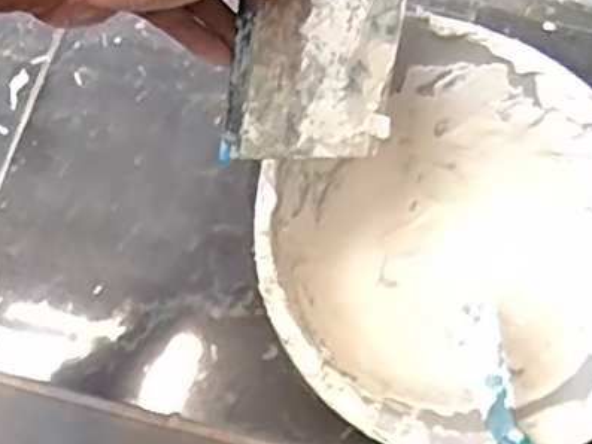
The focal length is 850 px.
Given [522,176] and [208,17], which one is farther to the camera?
[522,176]

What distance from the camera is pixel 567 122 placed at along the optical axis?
50.3 centimetres

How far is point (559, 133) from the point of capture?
0.510m

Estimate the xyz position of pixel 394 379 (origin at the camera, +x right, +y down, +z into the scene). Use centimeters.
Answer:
(6.1, 9.7, 53.0)

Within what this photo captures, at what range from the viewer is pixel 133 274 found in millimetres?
577

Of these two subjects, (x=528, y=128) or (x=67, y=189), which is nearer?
(x=528, y=128)

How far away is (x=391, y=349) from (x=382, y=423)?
11.7 cm

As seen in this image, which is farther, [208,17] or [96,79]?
[96,79]

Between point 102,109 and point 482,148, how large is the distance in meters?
0.270

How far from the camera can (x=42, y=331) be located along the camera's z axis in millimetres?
559

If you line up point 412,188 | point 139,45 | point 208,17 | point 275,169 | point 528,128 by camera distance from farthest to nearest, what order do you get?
point 139,45 > point 412,188 > point 528,128 > point 275,169 > point 208,17

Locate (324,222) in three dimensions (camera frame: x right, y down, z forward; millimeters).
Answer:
(18, 0, 556)

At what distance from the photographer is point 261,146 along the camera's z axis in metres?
0.420

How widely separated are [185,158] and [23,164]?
0.379ft

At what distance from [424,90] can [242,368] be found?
215mm

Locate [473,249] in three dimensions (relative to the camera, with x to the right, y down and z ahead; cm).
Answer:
(12.0, 1.8, 57.7)

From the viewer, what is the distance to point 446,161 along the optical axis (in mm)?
574

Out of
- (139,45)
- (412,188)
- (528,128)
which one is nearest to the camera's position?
(528,128)

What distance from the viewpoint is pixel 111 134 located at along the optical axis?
0.606 meters

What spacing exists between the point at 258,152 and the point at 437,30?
142mm

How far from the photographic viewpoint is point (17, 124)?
0.610 m

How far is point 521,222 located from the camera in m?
0.568

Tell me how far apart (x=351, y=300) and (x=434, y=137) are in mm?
120
